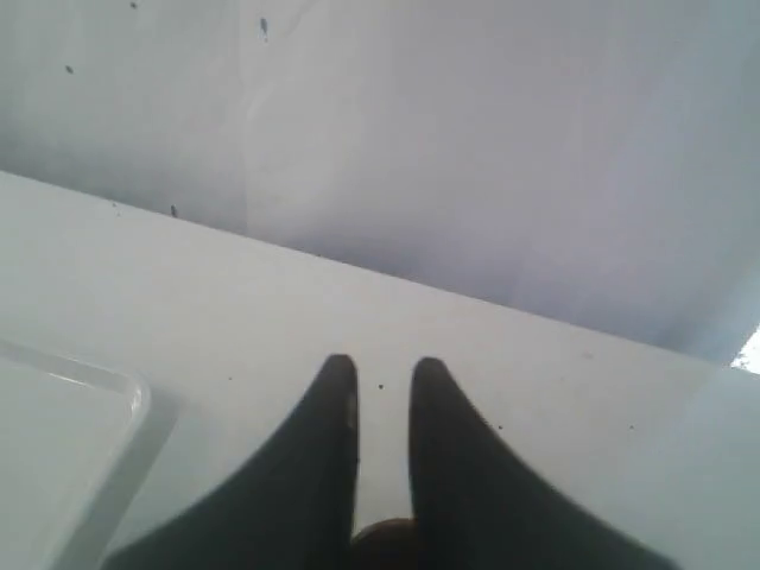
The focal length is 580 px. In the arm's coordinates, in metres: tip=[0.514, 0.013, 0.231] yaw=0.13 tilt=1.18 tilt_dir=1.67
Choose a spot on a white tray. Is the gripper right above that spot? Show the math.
White tray: pixel (73, 416)
Going straight down, the gripper lands: below the picture
Gap right in the picture ≈ -0.166 m
Gap up in the picture ≈ 0.136 m
Picture right, in the arm's axes = (cos(yaw), sin(yaw)) = (cos(0.13), sin(0.13)) = (0.992, 0.130)
Picture up, in the arm's axes = (-sin(yaw), cos(yaw)) = (-0.130, 0.992)
Move = gap right * picture right + gap up * picture up = -0.166 * (0.992, 0.130) + 0.136 * (-0.130, 0.992) = (-0.182, 0.113) m
Goal = tip + move = (0.514, 0.013) + (-0.182, 0.113) = (0.332, 0.126) m
Length of the move = sqrt((-0.182)^2 + 0.113^2) = 0.214 m
Lined up (within 0.02 m)? 0.214 >= 0.02, so no
